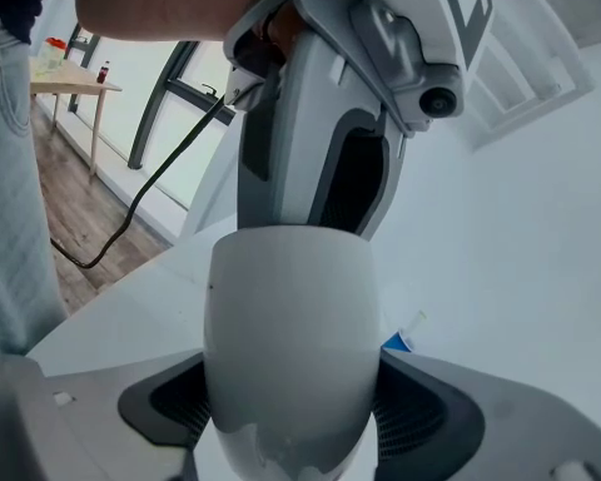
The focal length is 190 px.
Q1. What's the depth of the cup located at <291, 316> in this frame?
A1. 6.1 centimetres.

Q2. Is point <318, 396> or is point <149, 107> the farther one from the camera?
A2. Point <149, 107>.

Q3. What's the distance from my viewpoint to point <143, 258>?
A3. 105.1 centimetres.

